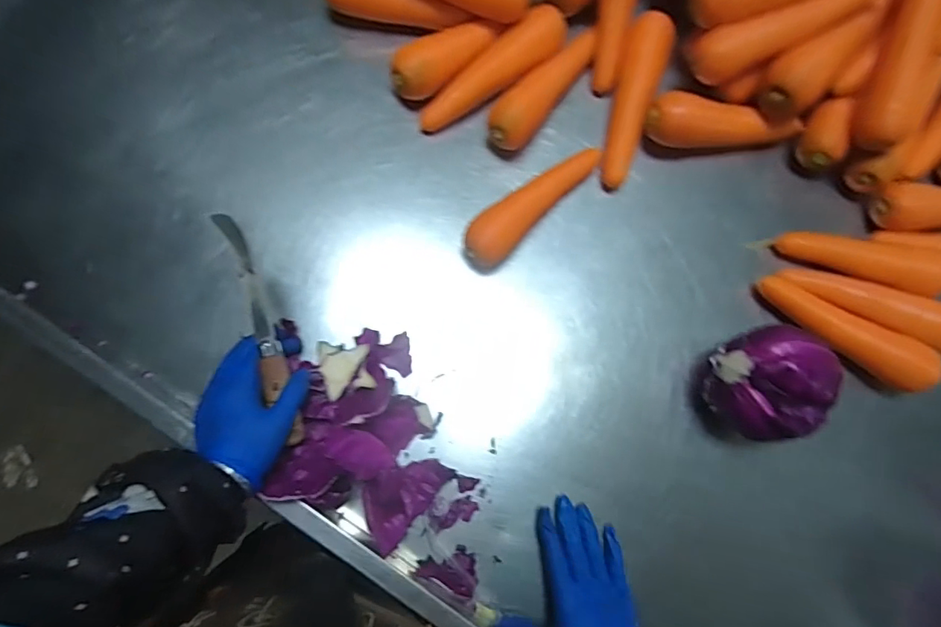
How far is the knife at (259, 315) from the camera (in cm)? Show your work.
Edge pixels: (228, 215), (294, 445)
Real size across the line of sight ≈ 21.1 cm
Size in the image = √((294 - 228)² + (445 - 215)²) = 239 px
Focal length ≈ 510 px
Depth = focal length · real size / size in the image = 510 · 21.1 / 239 = 45.0 cm
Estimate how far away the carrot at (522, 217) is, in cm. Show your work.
Edge pixels: (475, 268), (596, 148)
Real size across the line of sight ≈ 18.0 cm
Size in the image = √((596 - 475)² + (268 - 148)²) = 170 px
Depth = focal length · real size / size in the image = 510 · 18.0 / 170 = 54.0 cm
